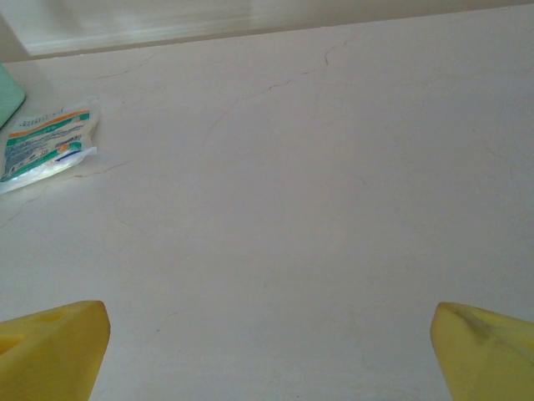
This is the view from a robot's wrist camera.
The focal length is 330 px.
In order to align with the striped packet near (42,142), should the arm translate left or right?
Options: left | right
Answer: left
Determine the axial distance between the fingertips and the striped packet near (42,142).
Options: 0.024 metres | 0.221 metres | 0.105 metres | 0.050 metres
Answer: 0.221 metres
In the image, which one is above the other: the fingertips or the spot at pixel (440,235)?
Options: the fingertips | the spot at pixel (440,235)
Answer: the spot at pixel (440,235)
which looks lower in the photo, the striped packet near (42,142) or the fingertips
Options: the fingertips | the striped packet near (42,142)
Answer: the fingertips
